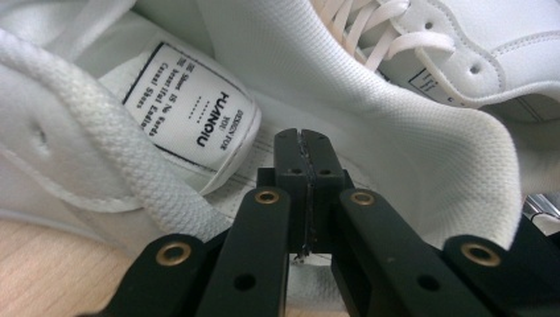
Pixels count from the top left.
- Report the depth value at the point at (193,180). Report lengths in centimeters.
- About 14.3 centimeters from the camera.
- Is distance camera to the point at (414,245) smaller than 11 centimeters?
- Yes.
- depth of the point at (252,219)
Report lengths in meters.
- 0.068 meters.
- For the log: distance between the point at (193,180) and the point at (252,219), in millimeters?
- They're about 84 millimeters apart.
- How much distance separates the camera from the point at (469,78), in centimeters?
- 14.1 centimeters from the camera.
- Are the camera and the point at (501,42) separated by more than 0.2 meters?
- No.
